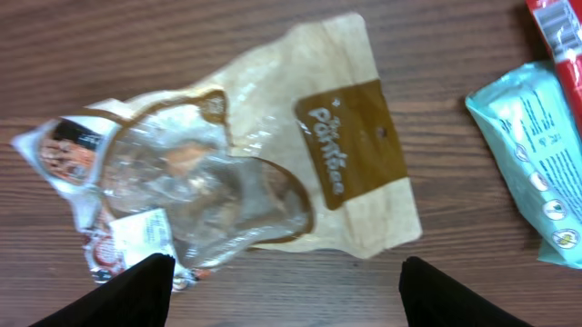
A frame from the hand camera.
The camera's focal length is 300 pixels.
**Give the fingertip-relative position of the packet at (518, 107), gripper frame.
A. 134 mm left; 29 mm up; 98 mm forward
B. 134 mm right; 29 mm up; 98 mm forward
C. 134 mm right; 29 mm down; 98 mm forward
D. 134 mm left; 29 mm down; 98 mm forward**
B

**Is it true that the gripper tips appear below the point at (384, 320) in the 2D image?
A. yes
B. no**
B

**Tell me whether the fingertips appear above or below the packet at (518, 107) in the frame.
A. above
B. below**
B

